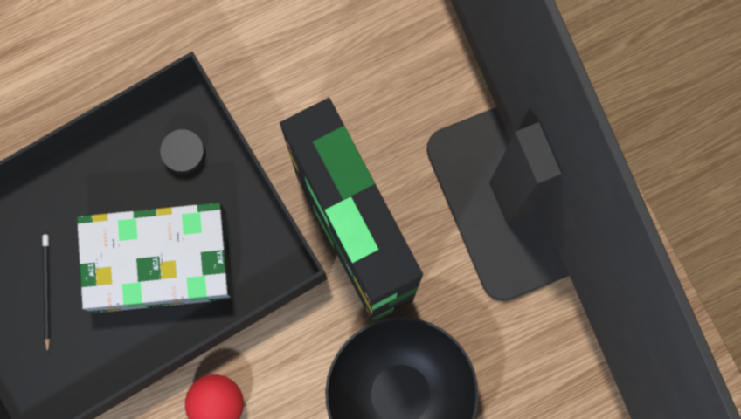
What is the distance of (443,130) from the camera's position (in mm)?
1467

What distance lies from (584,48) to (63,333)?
1.341m

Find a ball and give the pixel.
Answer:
(214, 399)

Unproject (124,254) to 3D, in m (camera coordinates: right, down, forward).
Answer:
(-0.279, 0.051, 1.390)

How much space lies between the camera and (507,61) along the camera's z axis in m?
1.232

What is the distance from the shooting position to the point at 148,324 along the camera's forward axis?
1437 mm

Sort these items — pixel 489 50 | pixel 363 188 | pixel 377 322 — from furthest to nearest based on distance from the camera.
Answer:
1. pixel 377 322
2. pixel 489 50
3. pixel 363 188

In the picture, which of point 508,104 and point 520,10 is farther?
point 508,104

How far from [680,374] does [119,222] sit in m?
0.663

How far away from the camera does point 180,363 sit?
1399mm

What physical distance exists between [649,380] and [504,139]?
15.81 inches

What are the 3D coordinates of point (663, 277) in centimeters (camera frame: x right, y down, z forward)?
(23.4, 5.4, 98.0)

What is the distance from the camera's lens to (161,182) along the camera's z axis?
146.4 cm

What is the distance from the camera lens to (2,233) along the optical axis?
1.454 meters

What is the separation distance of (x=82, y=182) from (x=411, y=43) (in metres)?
0.429

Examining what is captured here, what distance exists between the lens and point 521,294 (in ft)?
4.713

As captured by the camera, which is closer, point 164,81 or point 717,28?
point 164,81

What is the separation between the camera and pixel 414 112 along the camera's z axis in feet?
4.859
